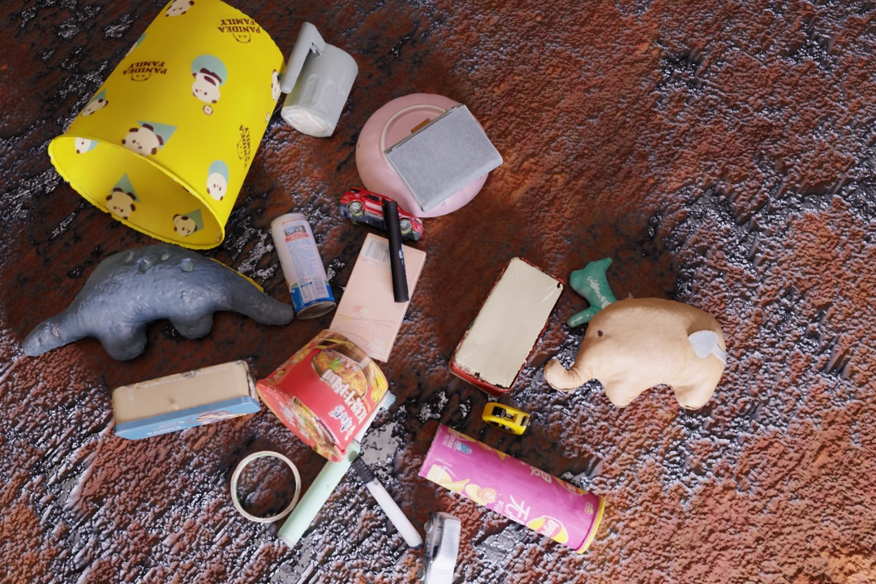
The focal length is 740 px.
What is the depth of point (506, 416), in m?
0.907
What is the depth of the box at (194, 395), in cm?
91.4
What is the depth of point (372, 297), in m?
0.971
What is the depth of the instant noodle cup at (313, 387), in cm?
90.1
